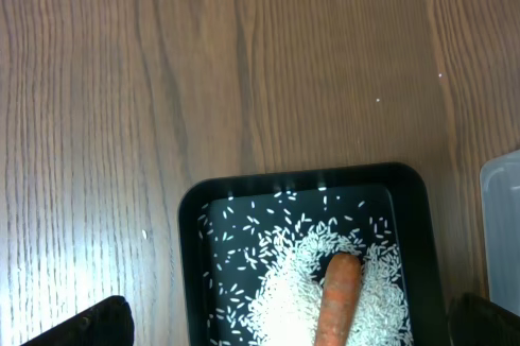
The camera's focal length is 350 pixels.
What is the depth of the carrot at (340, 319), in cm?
27.8
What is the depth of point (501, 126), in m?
0.34
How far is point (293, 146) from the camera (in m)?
0.30
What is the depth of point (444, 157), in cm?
32.1
